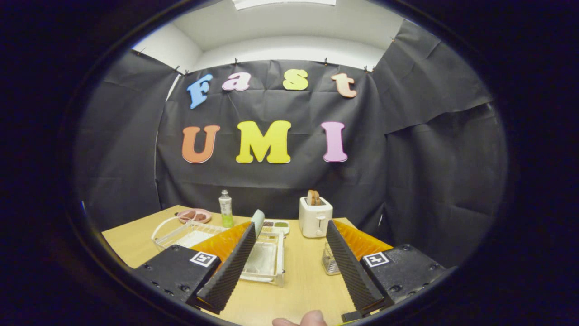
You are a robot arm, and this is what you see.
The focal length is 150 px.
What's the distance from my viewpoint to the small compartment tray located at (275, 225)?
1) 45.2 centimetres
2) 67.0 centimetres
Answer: 2
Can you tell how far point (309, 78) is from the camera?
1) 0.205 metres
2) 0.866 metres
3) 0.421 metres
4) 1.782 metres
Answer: 2
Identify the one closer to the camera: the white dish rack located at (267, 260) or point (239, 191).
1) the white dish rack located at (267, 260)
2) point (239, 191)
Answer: 1
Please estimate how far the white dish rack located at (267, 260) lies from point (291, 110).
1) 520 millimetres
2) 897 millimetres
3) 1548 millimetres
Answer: 2
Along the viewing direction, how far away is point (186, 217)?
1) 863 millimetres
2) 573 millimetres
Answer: 2
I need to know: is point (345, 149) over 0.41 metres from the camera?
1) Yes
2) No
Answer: 1
